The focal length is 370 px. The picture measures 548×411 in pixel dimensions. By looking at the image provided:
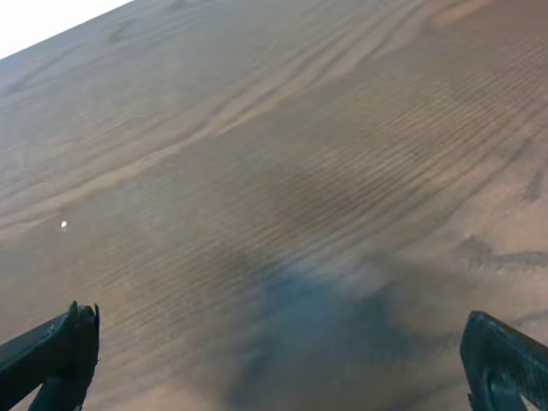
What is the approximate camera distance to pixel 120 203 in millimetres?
293

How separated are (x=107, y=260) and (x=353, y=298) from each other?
171 mm

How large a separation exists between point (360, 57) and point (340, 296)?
0.224 m

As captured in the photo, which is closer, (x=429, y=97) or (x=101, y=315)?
(x=101, y=315)

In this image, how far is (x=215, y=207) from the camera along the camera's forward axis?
268mm

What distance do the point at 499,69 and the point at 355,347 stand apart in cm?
24.2

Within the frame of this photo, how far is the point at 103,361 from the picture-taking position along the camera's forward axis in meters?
0.219

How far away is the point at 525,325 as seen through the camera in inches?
7.06

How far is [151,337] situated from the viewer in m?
0.221

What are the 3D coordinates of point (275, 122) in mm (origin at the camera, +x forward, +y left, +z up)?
(306, -2, 68)

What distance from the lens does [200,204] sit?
0.895ft

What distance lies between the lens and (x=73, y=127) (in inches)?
14.59

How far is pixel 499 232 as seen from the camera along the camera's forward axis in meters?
0.209

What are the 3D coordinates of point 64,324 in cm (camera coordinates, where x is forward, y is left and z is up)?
(8.4, 4.7, -2.7)

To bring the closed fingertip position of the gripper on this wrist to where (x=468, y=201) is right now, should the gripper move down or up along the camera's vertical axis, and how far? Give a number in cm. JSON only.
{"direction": "up", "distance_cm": 3.7}

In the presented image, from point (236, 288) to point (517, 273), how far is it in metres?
0.157

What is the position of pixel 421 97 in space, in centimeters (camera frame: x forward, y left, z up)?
(28.4, -11.5, 8.4)

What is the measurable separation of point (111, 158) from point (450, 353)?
297 millimetres

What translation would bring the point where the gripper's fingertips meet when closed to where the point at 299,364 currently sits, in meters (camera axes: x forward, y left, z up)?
(0.099, -0.012, -0.049)

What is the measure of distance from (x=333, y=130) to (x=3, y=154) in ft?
1.076

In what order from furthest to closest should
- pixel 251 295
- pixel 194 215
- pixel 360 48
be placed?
pixel 360 48 > pixel 194 215 > pixel 251 295

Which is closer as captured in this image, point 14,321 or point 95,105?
point 14,321

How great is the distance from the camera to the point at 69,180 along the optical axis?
1.061 ft

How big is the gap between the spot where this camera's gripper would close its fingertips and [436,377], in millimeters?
122

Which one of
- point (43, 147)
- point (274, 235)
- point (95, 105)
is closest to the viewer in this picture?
point (274, 235)

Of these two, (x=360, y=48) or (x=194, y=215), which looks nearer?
(x=194, y=215)

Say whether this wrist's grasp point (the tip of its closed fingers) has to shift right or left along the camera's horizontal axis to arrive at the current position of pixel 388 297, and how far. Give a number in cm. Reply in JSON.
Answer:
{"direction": "right", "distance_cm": 6.2}
